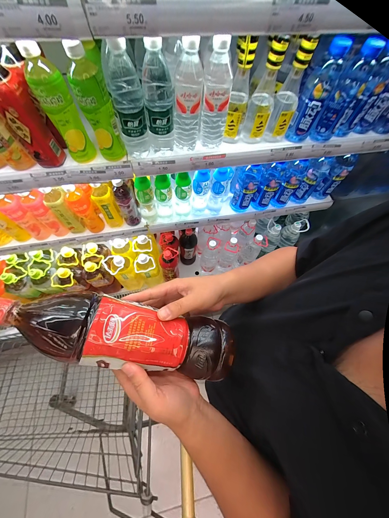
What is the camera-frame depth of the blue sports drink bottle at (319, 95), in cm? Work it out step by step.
Opposite edges: (346, 35), (289, 141)
Real size across the line of sight ≈ 30.1 cm
Apparent size = √((346 − 289)² + (141 − 35)²) = 120 px
Focal length ≈ 200 px
Distance from the camera = focal length × real size / apparent size = 200 × 30.1 / 120 = 50.2 cm
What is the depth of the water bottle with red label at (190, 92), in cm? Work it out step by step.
Opposite edges: (189, 35), (189, 150)
Real size across the line of sight ≈ 26.0 cm
Apparent size = 150 − 35 = 115 px
Distance from the camera = focal length × real size / apparent size = 200 × 26.0 / 115 = 45.2 cm
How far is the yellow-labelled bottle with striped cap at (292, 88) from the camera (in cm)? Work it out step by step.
Opposite edges: (306, 37), (273, 141)
Real size across the line of sight ≈ 27.8 cm
Apparent size = √((306 − 273)² + (141 − 37)²) = 109 px
Distance from the camera = focal length × real size / apparent size = 200 × 27.8 / 109 = 51.0 cm
